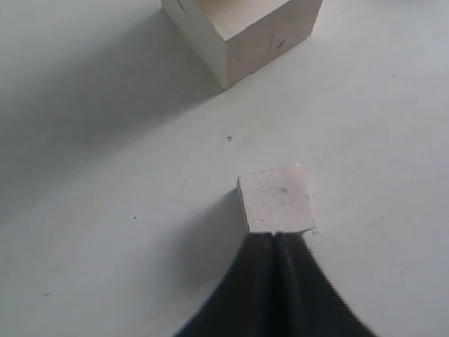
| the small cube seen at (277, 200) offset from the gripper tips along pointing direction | 17 centimetres |
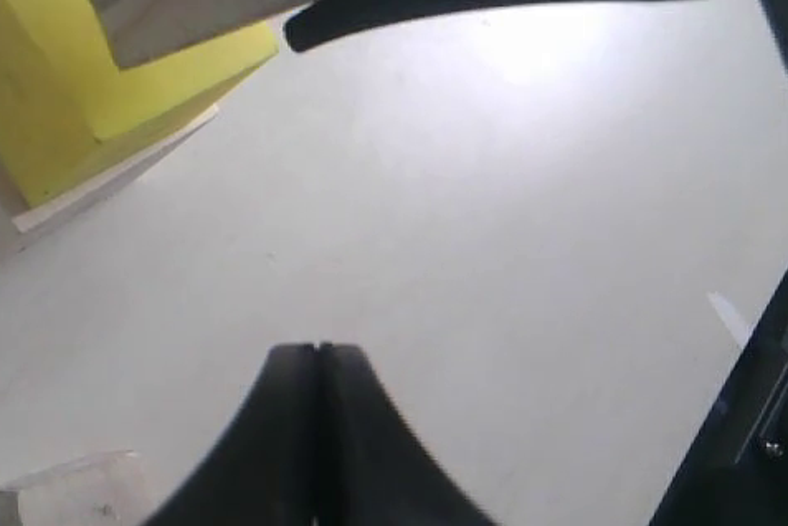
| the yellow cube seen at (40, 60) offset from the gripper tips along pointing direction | 8 centimetres |
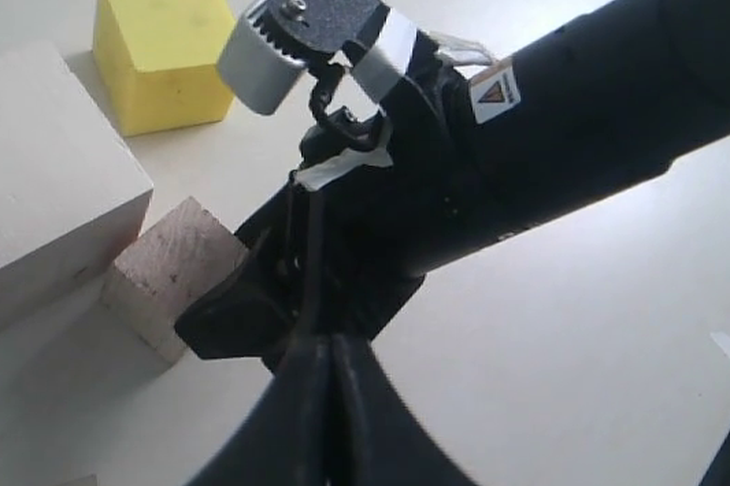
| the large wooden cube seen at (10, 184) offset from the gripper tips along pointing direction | 14 centimetres |
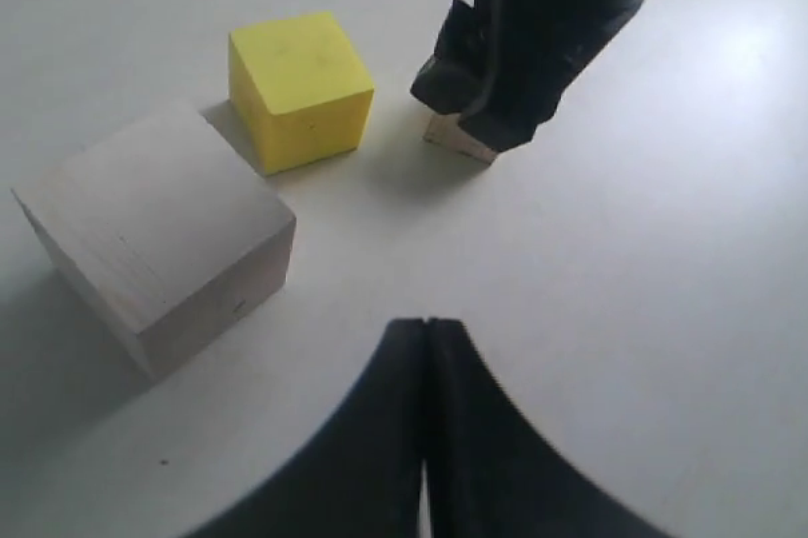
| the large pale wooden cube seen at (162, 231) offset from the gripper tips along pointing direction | 14 centimetres |
